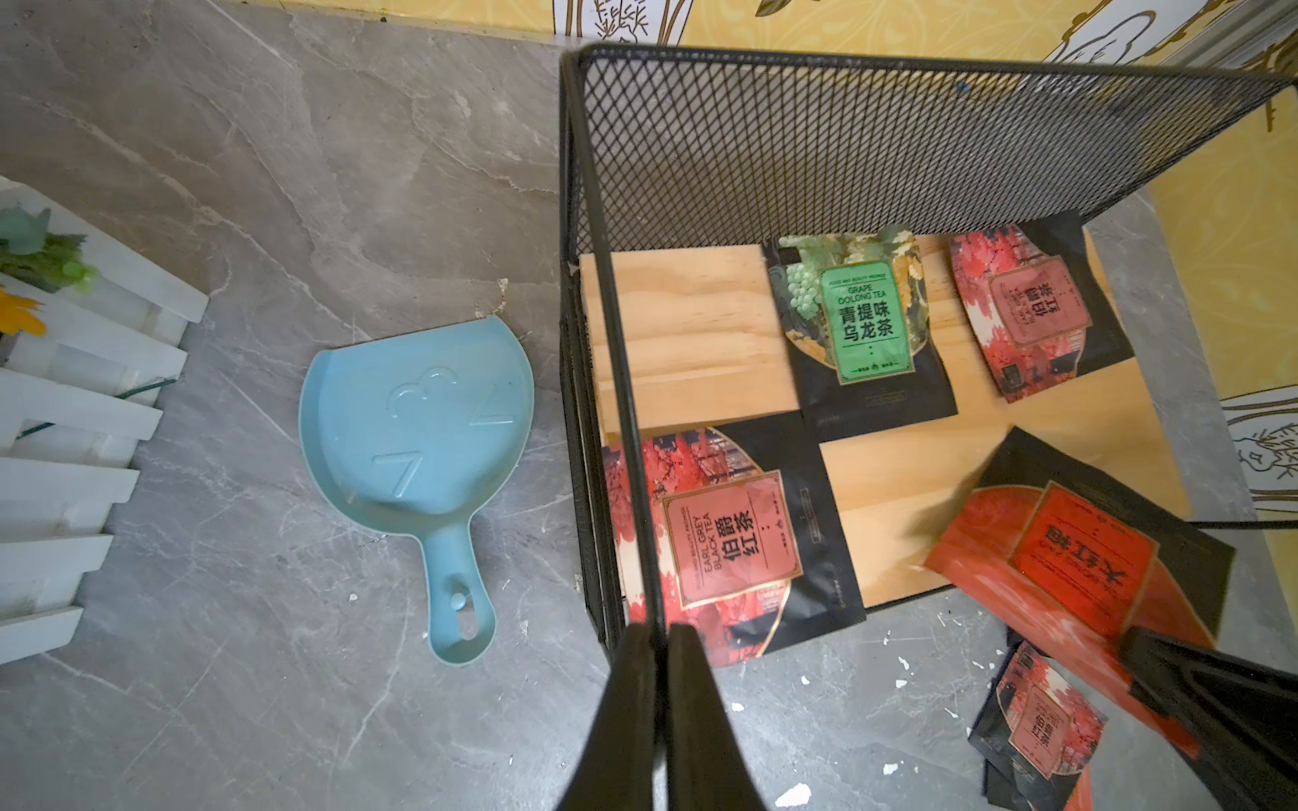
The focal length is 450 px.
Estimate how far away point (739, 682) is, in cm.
31.7
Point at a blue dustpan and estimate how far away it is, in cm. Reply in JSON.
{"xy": [416, 407], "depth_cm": 31.4}
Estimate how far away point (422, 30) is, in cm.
37.9
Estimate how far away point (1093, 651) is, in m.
0.15
